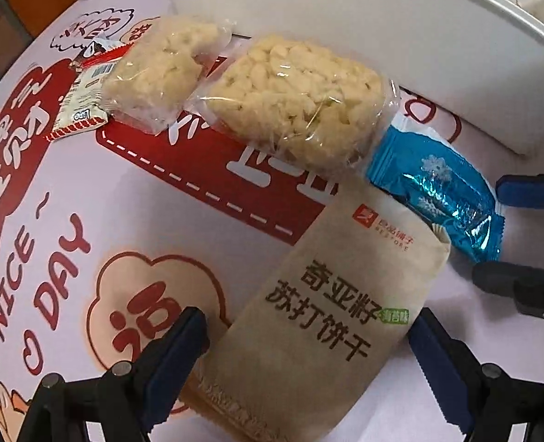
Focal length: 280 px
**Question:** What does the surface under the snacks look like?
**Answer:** It's a pale surface with a dark red printed pattern that includes heart shapes.

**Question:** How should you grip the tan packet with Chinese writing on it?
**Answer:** Grip it gently by its sides, since what's inside could crumble if squeezed hard.

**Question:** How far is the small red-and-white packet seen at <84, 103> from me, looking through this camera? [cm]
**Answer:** 16.4 centimetres

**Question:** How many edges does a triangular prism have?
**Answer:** A triangular prism has nine edges.

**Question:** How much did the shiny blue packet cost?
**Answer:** I can't tell its price from the photo.

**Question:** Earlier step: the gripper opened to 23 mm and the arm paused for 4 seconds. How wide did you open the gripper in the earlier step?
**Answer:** I opened the gripper to 23 mm.

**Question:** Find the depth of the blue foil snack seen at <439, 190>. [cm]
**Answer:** 10.4 centimetres

